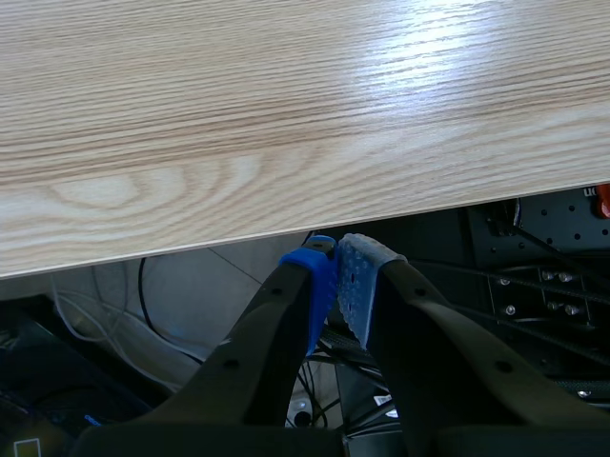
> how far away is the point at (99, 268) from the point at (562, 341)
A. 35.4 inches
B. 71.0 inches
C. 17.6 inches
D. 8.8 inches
A
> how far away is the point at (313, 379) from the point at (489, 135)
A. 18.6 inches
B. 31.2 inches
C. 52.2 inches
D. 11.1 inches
B
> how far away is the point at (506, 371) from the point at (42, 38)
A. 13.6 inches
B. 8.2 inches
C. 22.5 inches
B
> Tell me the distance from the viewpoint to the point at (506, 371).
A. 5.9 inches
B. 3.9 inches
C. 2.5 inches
C
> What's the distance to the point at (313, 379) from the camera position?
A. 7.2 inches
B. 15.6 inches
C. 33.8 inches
C
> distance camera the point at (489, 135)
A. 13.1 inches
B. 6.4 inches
B
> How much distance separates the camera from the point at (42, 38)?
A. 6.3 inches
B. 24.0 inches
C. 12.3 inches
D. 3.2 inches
A
